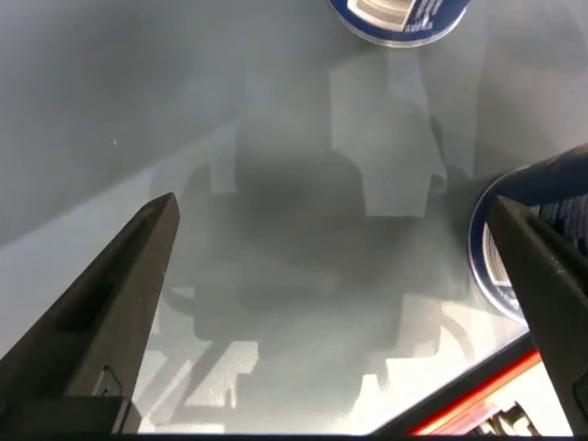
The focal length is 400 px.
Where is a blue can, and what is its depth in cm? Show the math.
Pixel: (399, 23)
Endpoints: (346, 23), (457, 23)
Apparent size = 457 − 346 = 111 px
Actual size ≈ 4.6 cm
Depth = focal length × actual size ÷ apparent size = 400 × 4.6 ÷ 111 = 16.6 cm
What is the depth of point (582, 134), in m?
0.168
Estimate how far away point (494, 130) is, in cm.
16.7
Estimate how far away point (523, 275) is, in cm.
11.0
